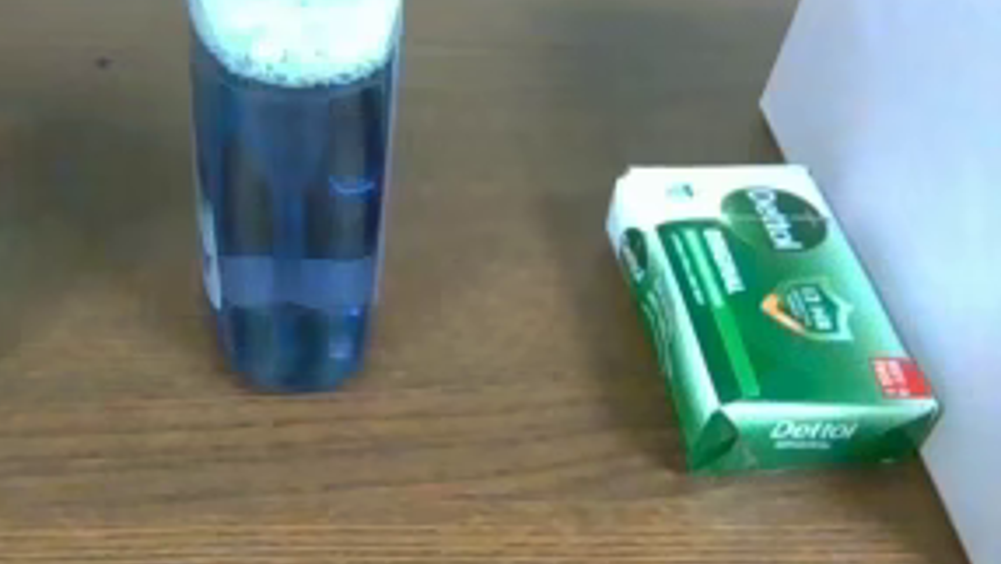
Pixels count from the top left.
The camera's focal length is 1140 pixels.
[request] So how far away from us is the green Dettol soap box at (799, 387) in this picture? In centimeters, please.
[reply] Around 26.3 cm.
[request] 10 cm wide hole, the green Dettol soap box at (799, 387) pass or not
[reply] yes
